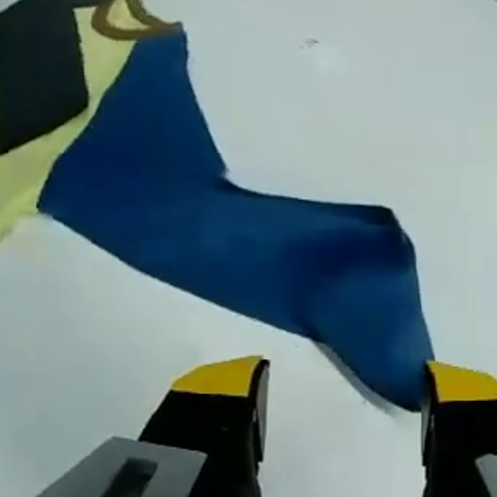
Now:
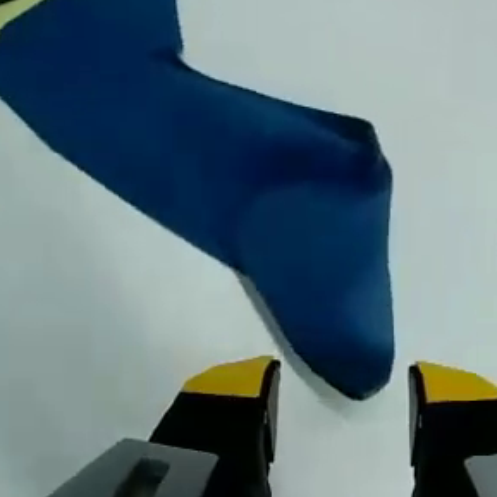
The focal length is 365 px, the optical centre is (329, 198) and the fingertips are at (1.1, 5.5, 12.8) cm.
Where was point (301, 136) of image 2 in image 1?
[340, 232]
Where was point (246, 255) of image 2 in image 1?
[321, 329]
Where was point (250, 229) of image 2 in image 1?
[320, 311]
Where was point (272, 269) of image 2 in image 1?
[343, 335]
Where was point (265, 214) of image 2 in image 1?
[327, 296]
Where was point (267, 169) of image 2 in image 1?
[322, 262]
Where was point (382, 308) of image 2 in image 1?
[423, 344]
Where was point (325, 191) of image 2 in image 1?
[369, 270]
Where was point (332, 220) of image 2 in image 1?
[379, 295]
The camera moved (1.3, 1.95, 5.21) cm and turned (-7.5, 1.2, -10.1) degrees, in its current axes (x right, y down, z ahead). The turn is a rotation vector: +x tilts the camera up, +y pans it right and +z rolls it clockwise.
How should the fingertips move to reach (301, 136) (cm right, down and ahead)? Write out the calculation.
Same point in image 1: (340, 232)
Lens distortion: small
Without the rotation = (340, 232) rotated by (7.5, -1.2, 10.1) degrees = (330, 185)
Parallax in y = 185 - 136 = 49 px
Pixels from centre = 185 - 198 = -13 px
Depth = (focal length * move down - pixels from centre * move ahead) / parallax = (365 * 1.95 - (-13) * 5.21) / 49 = (711.75 - (-67.73)) / 49 = 779.48 / 49 = 15.9 cm
Right of the camera = (x - centre x) * depth / focal length = (301 - 329) * 15.9 / 365 = -1.2 cm
Down from the camera = (y - centre y) * depth / focal length = (136 - 198) * 15.9 / 365 = -2.7 cm
From the fingertips = (right, down, depth) - fingertips = (-1.2, -2.7, 15.9) - (1.1, 5.5, 12.8) = (-2.3, -8.2, 3.1) cm
Would closing now pinch that exact spot? no
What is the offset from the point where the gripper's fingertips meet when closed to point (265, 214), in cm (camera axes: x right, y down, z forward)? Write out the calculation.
Same point in image 1: (327, 296)
Lens distortion: small
Without the rotation = (327, 296) rotated by (7.5, -1.2, 10.1) degrees = (307, 244)
Parallax in x = 307 - 265 = 42 px
Pixels from centre = 307 - 329 = -22 px
Depth = (focal length * move right - pixels from centre * move ahead) / parallax = (365 * 1.3 - (-22) * 5.21) / 42 = (474.5 - (-114.62)) / 42 = 589.12 / 42 = 14.0 cm
Right of the camera = (x - centre x) * depth / focal length = (265 - 329) * 14.0 / 365 = -2.5 cm
Down from the camera = (y - centre y) * depth / focal length = (214 - 198) * 14.0 / 365 = 0.6 cm
From the fingertips = (right, down, depth) - fingertips = (-2.5, 0.6, 14.0) - (1.1, 5.5, 12.8) = (-3.6, -4.9, 1.2) cm
Would closing now pinch that exact spot? no
